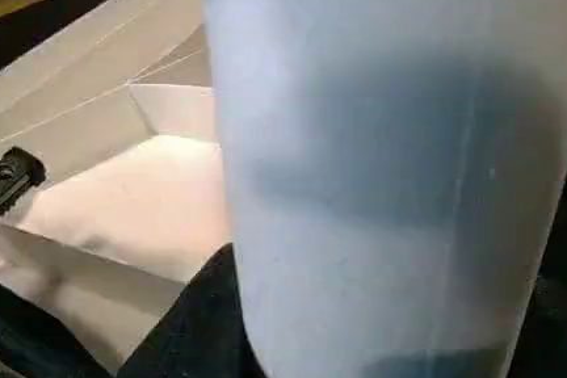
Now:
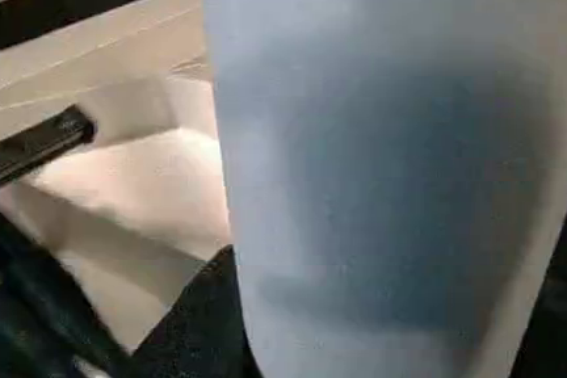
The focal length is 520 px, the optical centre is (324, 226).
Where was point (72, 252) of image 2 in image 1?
[65, 286]
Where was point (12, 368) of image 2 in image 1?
out of view
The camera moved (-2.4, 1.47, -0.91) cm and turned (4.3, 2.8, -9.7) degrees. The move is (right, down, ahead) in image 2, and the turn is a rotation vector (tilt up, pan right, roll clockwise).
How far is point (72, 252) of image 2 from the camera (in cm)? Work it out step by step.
Match in image 1: (65, 286)
Lens distortion: small
Corrected for the turn = (65, 286) rotated by (-4.3, -2.8, 9.7) degrees = (20, 279)
Parallax in x = 20 − 72 = -52 px
Pixels from centre = 20 − 324 = -304 px
Depth = (focal length × move right − pixels from centre × move ahead) ÷ parallax = (520 × (-2.4) − (-304) × (-0.91)) ÷ (-52) = (-1248 − 276.64) ÷ (-52) = -1524.64 ÷ (-52) = 29.3 cm
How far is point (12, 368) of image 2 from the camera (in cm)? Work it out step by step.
Match in image 1: out of view, so can't triangulate
Depth by eye ≈ 18.3 cm
